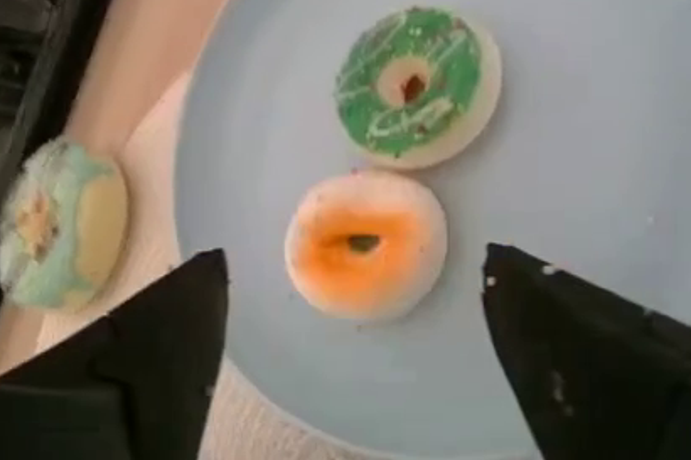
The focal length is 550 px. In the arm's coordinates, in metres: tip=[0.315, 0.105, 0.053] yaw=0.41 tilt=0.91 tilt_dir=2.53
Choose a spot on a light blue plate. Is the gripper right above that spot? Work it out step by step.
Light blue plate: at (634, 174)
Where the gripper would land: (454, 299)
Offset right in the picture: about 0.051 m
Offset up in the picture: about 0.026 m
Picture right, in the arm's axes = (cos(yaw), sin(yaw)) = (cos(0.41), sin(0.41)) = (0.917, 0.399)
Picture up, in the arm's axes = (-sin(yaw), cos(yaw)) = (-0.399, 0.917)
Move = offset right * picture right + offset up * picture up = 0.051 * (0.917, 0.399) + 0.026 * (-0.399, 0.917) = (0.036, 0.044) m
Target = tip + move = (0.315, 0.105) + (0.036, 0.044) = (0.351, 0.149) m
Distance to move = sqrt(0.036^2 + 0.044^2) = 0.057 m
Lined up (within 0.02 m)? 0.057 >= 0.02, so no
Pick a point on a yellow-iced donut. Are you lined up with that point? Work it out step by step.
Yellow-iced donut: at (368, 233)
Where the gripper would land: (454, 299)
Offset right in the picture: about -0.018 m
Offset up in the picture: about 0.019 m
Picture right, in the arm's axes = (cos(yaw), sin(yaw)) = (cos(0.41), sin(0.41)) = (0.917, 0.399)
Picture up, in the arm's axes = (-sin(yaw), cos(yaw)) = (-0.399, 0.917)
Move = offset right * picture right + offset up * picture up = -0.018 * (0.917, 0.399) + 0.019 * (-0.399, 0.917) = (-0.024, 0.010) m
Target = tip + move = (0.315, 0.105) + (-0.024, 0.010) = (0.291, 0.115) m
Distance to move = sqrt((-0.024)^2 + 0.010^2) = 0.026 m
Lined up (within 0.02 m)? 0.026 >= 0.02, so no
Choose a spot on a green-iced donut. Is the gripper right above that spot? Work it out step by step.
Green-iced donut: at (417, 93)
Where the gripper would land: (454, 299)
Offset right in the picture: about 0.001 m
Offset up in the picture: about 0.058 m
Picture right, in the arm's axes = (cos(yaw), sin(yaw)) = (cos(0.41), sin(0.41)) = (0.917, 0.399)
Picture up, in the arm's axes = (-sin(yaw), cos(yaw)) = (-0.399, 0.917)
Move = offset right * picture right + offset up * picture up = 0.001 * (0.917, 0.399) + 0.058 * (-0.399, 0.917) = (-0.022, 0.054) m
Target = tip + move = (0.315, 0.105) + (-0.022, 0.054) = (0.293, 0.159) m
Distance to move = sqrt((-0.022)^2 + 0.054^2) = 0.058 m
Lined up (within 0.02 m)? 0.058 >= 0.02, so no
